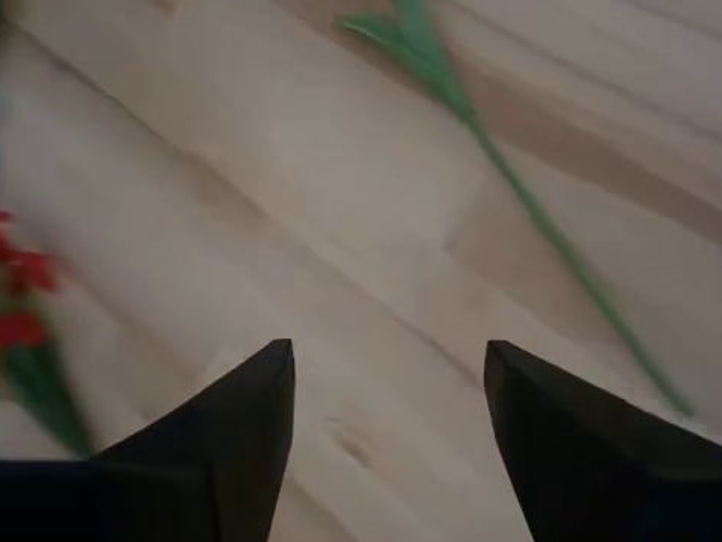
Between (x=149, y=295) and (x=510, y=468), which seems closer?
(x=510, y=468)

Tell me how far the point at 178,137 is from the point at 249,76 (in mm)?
68

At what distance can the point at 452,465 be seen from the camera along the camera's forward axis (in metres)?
0.293

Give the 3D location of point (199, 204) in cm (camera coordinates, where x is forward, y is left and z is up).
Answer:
(34.1, 11.2, 4.6)

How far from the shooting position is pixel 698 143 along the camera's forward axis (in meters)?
0.244

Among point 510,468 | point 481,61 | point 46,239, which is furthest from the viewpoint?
point 46,239

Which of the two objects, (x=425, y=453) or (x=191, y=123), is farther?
(x=191, y=123)

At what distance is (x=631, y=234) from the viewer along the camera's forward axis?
256 millimetres

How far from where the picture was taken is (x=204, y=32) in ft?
1.088

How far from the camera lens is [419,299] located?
29.4 centimetres

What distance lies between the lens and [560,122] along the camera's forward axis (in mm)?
264

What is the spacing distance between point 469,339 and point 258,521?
223mm

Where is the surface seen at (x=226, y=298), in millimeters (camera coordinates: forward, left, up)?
(338, 93, -19)

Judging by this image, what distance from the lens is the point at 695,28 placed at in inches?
9.51

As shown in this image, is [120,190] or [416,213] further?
[120,190]

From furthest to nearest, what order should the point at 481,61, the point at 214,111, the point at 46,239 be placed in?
1. the point at 46,239
2. the point at 214,111
3. the point at 481,61

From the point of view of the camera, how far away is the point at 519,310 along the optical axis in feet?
0.904

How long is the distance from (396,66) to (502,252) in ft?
0.409

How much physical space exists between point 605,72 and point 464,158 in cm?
8.1

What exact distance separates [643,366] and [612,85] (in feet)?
0.475

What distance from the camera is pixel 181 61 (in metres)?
0.339

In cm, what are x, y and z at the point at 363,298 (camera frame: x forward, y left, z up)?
(30.5, -0.1, -1.7)

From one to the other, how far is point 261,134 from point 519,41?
0.535ft
